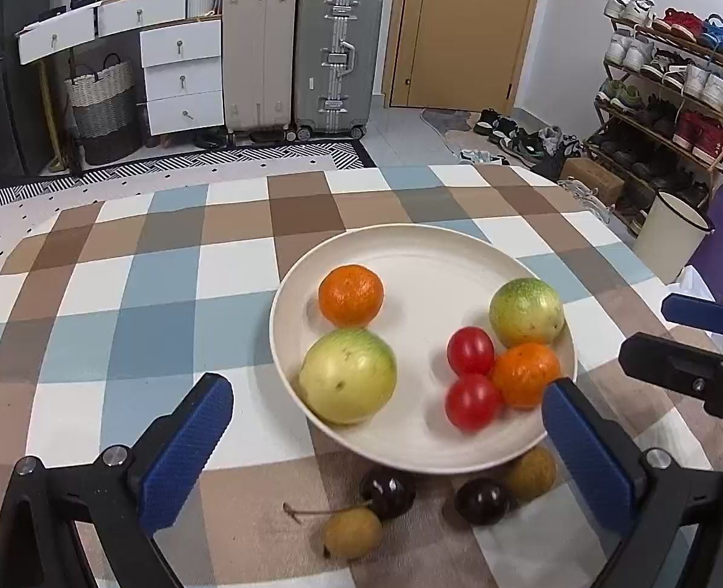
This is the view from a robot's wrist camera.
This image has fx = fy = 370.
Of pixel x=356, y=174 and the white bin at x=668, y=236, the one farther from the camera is the white bin at x=668, y=236.
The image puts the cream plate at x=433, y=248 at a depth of 13.4 inches.
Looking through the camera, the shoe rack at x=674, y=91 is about 38.5 inches away.
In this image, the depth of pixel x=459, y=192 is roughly 18.1 inches.
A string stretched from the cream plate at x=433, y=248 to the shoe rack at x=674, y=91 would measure 64.5 inches.
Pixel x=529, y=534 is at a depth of 6.9 inches.
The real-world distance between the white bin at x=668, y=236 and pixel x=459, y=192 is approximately 46.9 inches.
